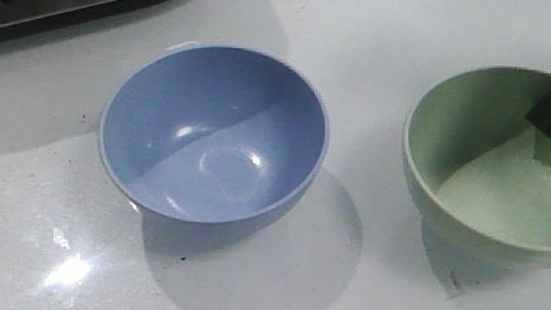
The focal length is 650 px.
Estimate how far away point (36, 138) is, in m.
0.451
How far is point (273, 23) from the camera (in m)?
0.509
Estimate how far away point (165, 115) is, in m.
0.427
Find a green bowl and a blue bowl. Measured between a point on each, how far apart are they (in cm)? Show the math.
Green bowl: at (511, 193), depth ≈ 41.7 cm
Blue bowl: at (213, 138), depth ≈ 43.9 cm
Offset in the image plane ≈ 19.3 cm
Depth offset = 43.9 - 41.7 = 2.2 cm
Distance = √(offset in the image plane² + depth offset²) = √(19.3² + 2.2²) = 19.4 cm
